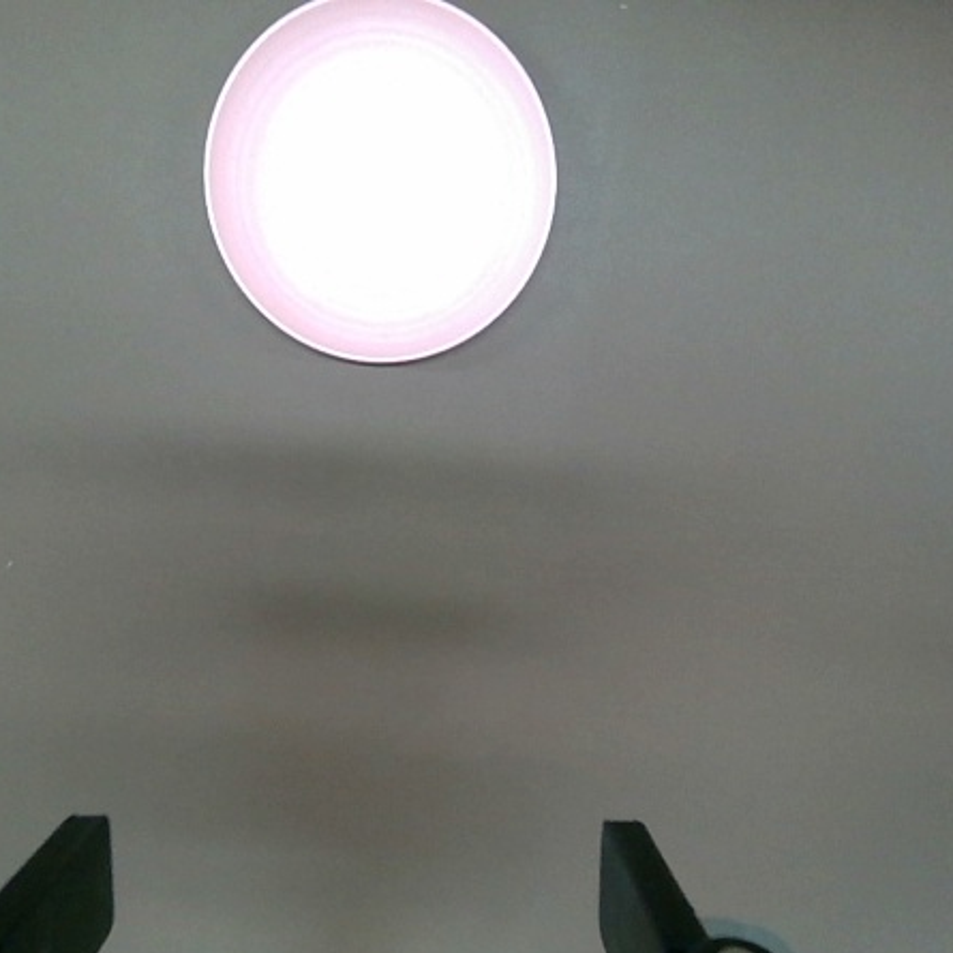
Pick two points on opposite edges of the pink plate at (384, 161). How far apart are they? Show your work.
Actual size ≈ 19.7 cm
Opposite edges: (206, 182), (555, 182)
Apparent size = 555 - 206 = 349 px
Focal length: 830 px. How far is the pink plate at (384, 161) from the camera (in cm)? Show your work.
Distance = focal length × actual size / apparent size = 830 × 19.7 / 349 = 46.9 cm
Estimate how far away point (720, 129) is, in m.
0.483
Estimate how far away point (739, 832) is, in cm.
58.3
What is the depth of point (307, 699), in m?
0.558
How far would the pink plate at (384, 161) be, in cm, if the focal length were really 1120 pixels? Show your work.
Distance = focal length × actual size / apparent size = 1120 × 19.7 / 349 = 63.2 cm
